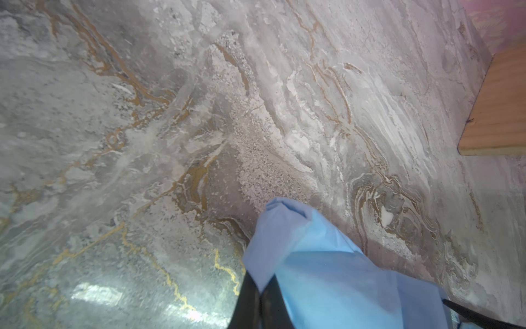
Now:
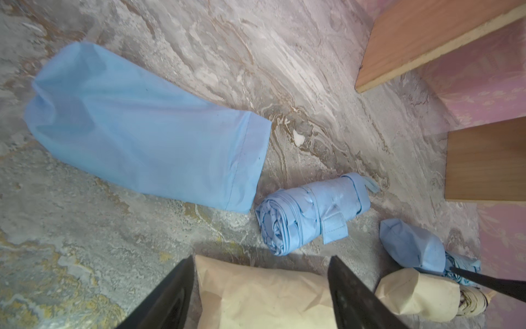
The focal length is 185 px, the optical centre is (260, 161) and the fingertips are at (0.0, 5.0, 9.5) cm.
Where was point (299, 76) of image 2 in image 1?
[398, 136]
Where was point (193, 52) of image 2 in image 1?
[288, 110]
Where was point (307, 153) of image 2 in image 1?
[393, 236]
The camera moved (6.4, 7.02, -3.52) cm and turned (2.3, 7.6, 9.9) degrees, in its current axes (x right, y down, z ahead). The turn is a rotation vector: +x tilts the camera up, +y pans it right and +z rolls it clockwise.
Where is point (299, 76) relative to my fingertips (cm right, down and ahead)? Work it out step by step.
Same point in image 1: (398, 136)
Lens distortion: small
Corrected for the turn = (398, 136) rotated by (-2.3, -7.6, -9.9) degrees = (357, 126)
Shift in x = 357 − 299 = 58 px
Pixels from centre = 357 − 260 = 97 px
Depth = (focal length × move right − pixels from centre × move ahead) / shift = (185 × 6.4 − 97 × (-3.52)) / 58 = (1184 − (-341.44)) / 58 = 1525.44 / 58 = 26.3 cm
Right of the camera ≈ 5.5 cm
Down from the camera ≈ -11.3 cm
Offset = (right, down, depth) − fingertips = (5.5, -11.3, 26.3) − (0.0, 5.0, 9.5) = (5.5, -16.3, 16.8) cm
Between the fingers? no
